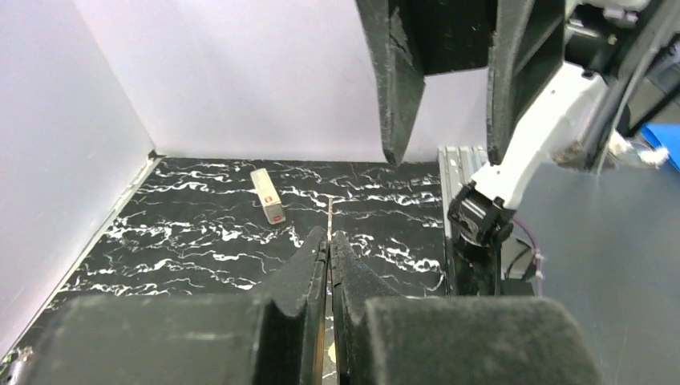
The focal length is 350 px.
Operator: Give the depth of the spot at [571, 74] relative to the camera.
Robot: About 42.5 centimeters.
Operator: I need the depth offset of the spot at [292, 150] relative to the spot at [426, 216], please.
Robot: About 18.5 centimeters.
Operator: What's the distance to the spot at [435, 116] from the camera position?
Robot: About 74.5 centimeters.
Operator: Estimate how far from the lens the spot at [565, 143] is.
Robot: About 73.4 centimeters.
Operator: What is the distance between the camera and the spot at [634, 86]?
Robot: About 59.5 centimeters.
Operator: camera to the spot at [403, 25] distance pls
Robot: About 17.9 centimeters.
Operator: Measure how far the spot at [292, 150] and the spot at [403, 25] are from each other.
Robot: About 69.5 centimeters.
